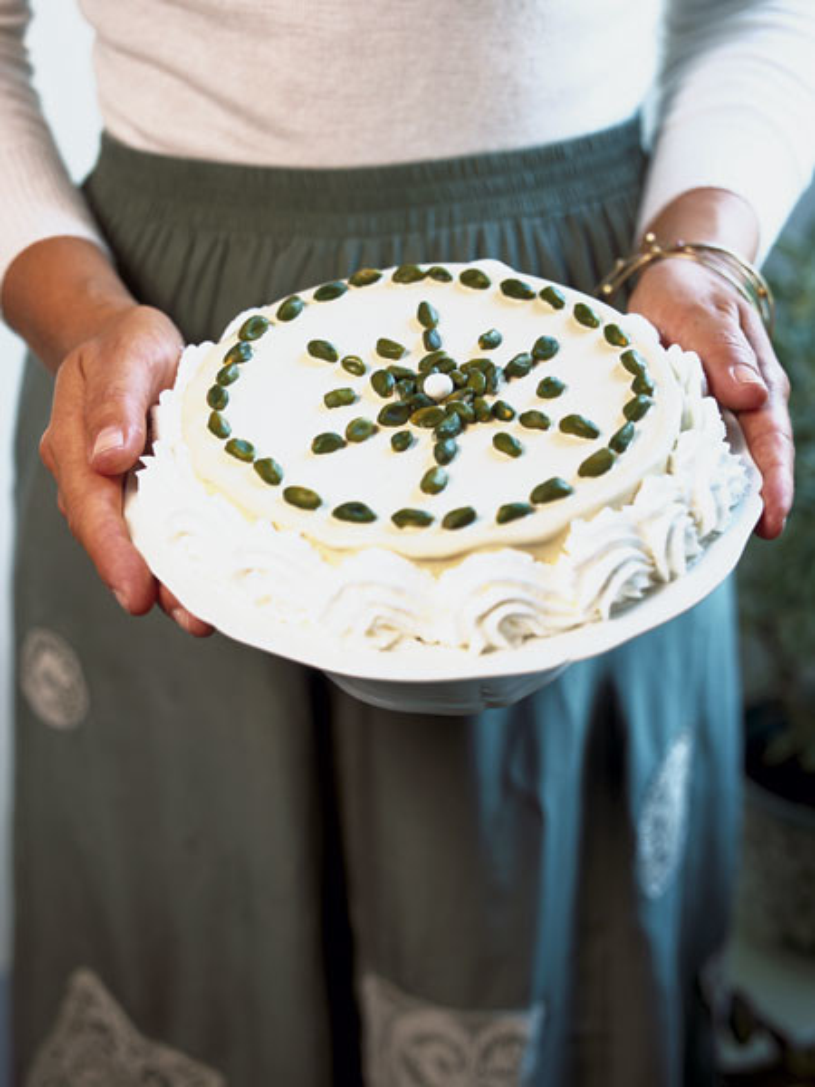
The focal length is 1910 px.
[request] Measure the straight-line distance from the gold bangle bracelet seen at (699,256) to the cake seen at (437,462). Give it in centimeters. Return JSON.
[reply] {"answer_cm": 19.5}
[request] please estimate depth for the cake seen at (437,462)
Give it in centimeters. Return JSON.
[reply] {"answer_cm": 81.6}
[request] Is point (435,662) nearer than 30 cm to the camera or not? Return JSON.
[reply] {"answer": false}
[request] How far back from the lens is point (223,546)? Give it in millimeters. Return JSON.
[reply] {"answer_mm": 801}
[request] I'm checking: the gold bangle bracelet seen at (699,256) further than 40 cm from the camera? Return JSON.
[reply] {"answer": true}
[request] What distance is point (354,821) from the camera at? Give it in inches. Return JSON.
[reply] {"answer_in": 40.1}
